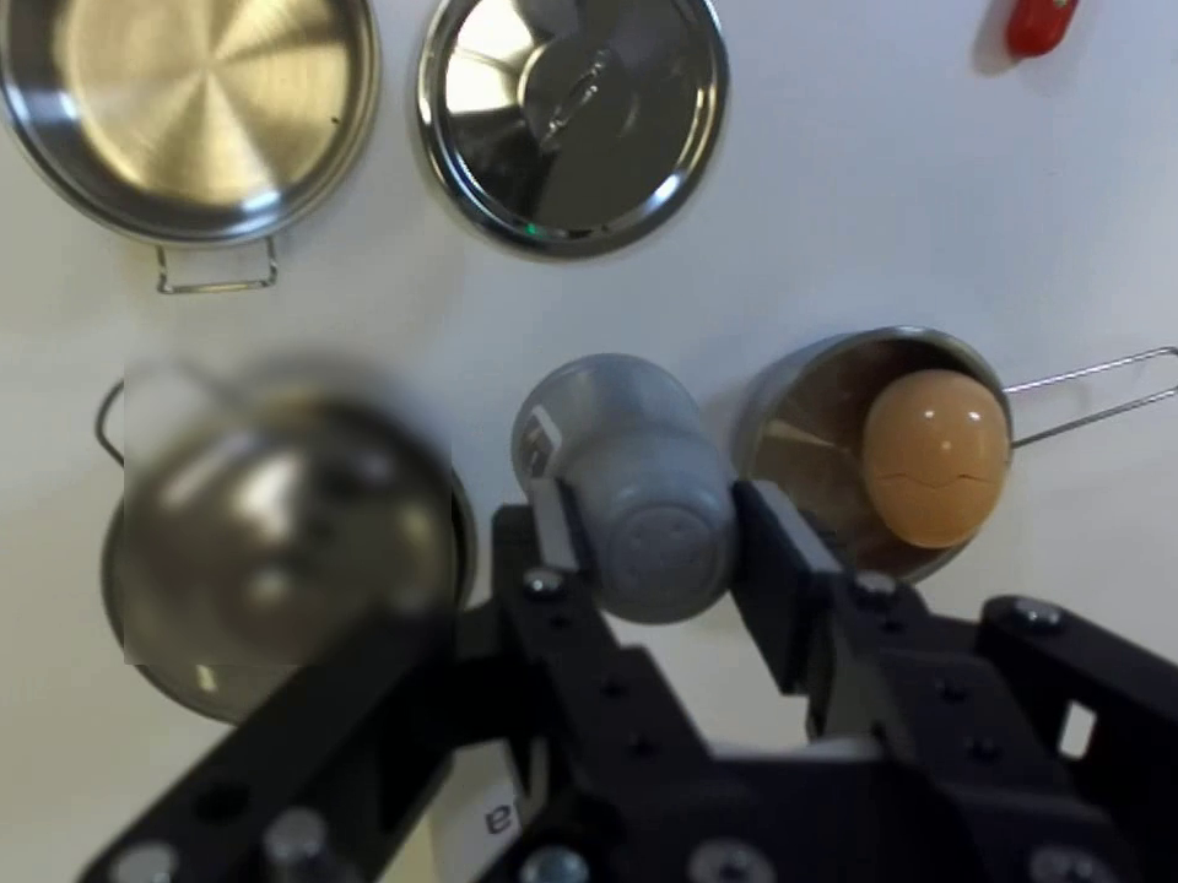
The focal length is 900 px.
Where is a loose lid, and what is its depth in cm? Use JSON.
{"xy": [573, 123], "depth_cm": 28.2}
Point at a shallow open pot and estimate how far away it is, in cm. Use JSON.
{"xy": [200, 109], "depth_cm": 25.5}
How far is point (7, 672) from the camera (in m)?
0.31
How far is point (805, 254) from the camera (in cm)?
30.6
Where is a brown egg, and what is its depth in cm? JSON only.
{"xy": [936, 455], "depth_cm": 28.9}
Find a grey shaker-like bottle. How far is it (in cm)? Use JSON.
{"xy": [612, 410], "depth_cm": 17.4}
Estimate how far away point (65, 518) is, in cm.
30.0
